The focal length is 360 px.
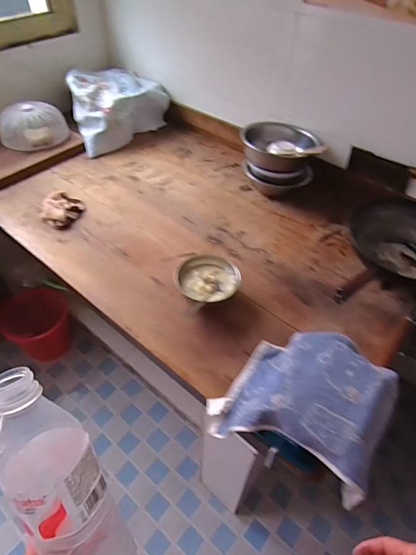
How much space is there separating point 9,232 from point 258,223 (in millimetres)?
719

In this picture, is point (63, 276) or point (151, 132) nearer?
point (63, 276)

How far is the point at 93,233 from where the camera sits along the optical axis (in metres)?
1.042

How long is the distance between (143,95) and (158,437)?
126.6 centimetres

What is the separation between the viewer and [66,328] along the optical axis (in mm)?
1535

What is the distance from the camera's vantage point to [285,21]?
3.459ft

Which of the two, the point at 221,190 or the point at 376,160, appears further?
the point at 221,190

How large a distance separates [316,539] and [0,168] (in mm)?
1589

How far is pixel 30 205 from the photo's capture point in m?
1.129

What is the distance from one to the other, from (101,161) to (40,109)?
28.1 cm

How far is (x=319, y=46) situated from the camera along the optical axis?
1.056 m

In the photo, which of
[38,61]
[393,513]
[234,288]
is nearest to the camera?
[234,288]

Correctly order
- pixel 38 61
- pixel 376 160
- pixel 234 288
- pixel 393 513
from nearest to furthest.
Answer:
pixel 234 288
pixel 376 160
pixel 393 513
pixel 38 61

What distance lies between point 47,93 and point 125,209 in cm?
75.6

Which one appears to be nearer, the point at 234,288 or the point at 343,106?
the point at 234,288

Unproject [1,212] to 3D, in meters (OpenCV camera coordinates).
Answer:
(-0.626, -0.198, 1.094)

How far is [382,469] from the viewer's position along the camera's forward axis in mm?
1255

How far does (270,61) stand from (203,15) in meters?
0.306

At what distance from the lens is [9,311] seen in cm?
147.4

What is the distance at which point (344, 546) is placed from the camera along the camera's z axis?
114.0cm

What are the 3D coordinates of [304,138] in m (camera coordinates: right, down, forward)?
(0.306, -0.442, 1.146)

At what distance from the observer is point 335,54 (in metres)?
1.059

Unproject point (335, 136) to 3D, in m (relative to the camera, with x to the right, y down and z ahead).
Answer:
(0.442, -0.487, 1.247)
